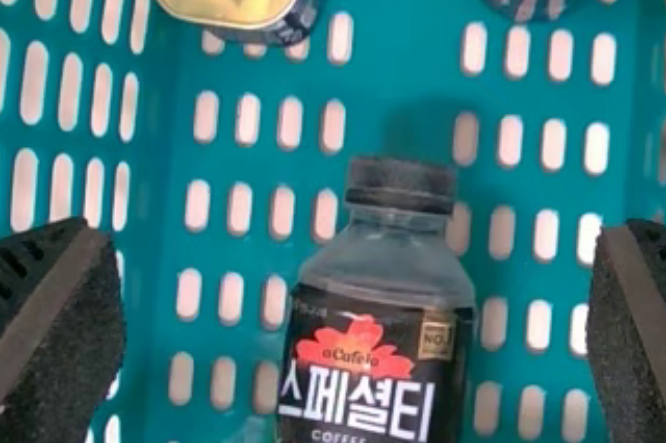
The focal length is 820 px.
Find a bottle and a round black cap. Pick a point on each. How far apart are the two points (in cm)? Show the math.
Bottle: pixel (379, 335), depth ~ 26.8 cm
Round black cap: pixel (383, 181), depth ~ 28.4 cm
Gap across the image ~ 5.0 cm
Depth gap = 28.4 - 26.8 = 1.6 cm
Total distance = sqrt(gap across the image**2 + depth gap**2) = sqrt(5.0**2 + 1.6**2) = 5.2 cm
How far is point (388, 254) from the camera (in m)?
0.280
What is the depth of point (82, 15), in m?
0.277
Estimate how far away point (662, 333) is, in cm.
9.4
